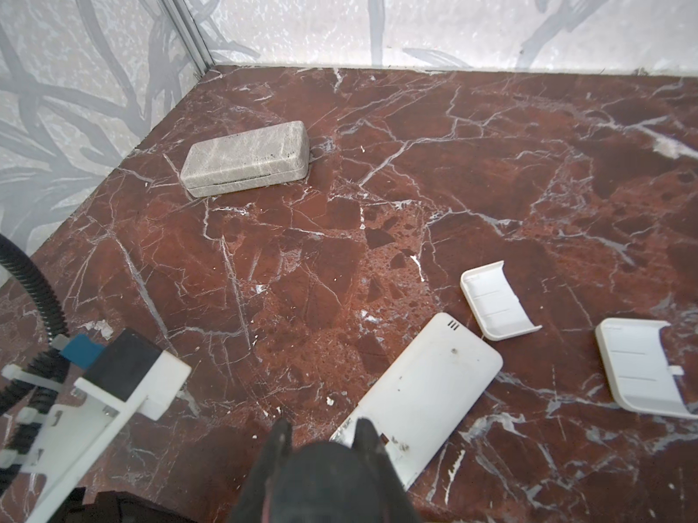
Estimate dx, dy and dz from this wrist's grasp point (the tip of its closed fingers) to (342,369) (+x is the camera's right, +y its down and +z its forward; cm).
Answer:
(0.5, 3.2, 14.7)

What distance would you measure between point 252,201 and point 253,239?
57 mm

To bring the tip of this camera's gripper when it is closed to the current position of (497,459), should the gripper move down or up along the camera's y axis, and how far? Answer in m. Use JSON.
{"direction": "down", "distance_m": 0.068}

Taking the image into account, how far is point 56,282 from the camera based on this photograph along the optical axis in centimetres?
34.5

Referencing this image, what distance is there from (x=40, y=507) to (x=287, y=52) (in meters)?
0.623

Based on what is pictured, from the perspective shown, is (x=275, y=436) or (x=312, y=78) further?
(x=312, y=78)

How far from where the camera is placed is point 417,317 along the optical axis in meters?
0.253

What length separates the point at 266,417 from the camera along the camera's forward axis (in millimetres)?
230

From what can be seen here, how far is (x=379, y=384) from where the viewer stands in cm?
21.7

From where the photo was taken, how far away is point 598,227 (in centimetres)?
26.9

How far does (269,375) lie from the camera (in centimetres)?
24.6

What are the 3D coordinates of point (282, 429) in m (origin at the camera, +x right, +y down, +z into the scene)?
(-0.021, 0.049, 0.089)

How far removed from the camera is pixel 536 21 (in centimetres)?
37.9

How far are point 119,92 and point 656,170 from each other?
0.748 metres

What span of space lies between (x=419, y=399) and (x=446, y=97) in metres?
0.343

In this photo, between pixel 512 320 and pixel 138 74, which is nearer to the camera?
pixel 512 320

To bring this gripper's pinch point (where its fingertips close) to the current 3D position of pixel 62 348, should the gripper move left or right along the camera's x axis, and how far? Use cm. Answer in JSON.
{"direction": "left", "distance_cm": 14.2}

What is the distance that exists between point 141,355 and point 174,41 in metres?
0.659

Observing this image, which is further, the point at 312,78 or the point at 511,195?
the point at 312,78

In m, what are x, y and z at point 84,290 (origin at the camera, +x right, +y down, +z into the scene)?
(-0.326, 0.034, 0.330)

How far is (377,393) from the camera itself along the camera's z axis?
21.4cm

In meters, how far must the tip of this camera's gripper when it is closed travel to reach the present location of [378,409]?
0.127

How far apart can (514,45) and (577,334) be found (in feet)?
1.176

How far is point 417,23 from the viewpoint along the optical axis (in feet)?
1.399

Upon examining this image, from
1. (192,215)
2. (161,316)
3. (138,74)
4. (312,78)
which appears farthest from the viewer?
(138,74)

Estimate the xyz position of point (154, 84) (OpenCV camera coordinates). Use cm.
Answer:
(-38.6, -32.8, 54.7)

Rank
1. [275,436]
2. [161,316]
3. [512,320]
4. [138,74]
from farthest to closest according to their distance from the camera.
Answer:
[138,74], [161,316], [512,320], [275,436]
